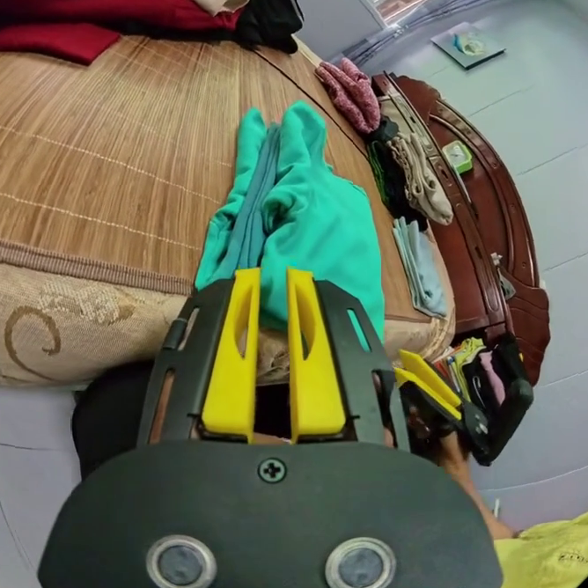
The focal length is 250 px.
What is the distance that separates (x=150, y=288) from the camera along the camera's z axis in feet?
0.587

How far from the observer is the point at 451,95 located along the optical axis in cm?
128.7

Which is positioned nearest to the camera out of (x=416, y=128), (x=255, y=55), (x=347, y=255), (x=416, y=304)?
(x=347, y=255)

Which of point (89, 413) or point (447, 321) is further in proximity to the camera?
point (447, 321)

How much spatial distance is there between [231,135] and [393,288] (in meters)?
0.530

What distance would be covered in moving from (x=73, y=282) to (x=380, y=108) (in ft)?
6.574

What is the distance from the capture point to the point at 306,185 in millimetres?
255

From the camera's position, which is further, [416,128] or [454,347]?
[416,128]

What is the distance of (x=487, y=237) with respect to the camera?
110.8 centimetres

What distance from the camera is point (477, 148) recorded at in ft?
3.751

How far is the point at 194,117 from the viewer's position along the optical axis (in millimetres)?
269

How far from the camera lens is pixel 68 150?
13.4 centimetres

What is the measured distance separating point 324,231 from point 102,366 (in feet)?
0.857

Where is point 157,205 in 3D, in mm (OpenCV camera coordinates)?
(-128, -82, 201)

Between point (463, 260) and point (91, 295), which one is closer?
point (91, 295)

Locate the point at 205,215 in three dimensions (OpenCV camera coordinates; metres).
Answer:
(-0.093, -0.084, 0.244)

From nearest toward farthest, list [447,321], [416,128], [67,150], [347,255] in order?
[67,150] < [347,255] < [447,321] < [416,128]

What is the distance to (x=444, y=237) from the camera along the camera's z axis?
112.0 centimetres

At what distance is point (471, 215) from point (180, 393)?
1.468 metres

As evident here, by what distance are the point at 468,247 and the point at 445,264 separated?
0.157 m

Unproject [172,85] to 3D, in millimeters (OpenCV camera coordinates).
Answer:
(-168, -297, 249)

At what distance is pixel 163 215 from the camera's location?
20.3cm

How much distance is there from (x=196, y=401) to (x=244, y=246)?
0.176 meters
